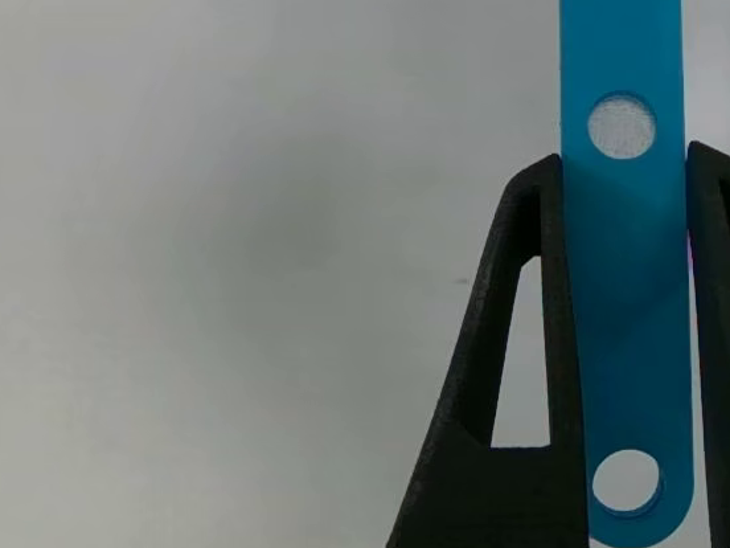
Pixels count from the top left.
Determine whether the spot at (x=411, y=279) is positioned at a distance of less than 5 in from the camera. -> no
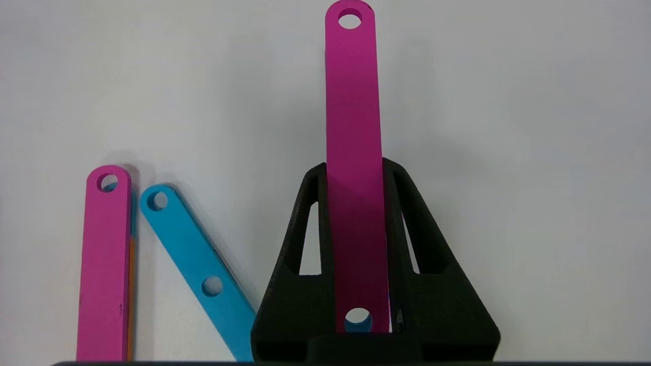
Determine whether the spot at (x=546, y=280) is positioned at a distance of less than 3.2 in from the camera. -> no
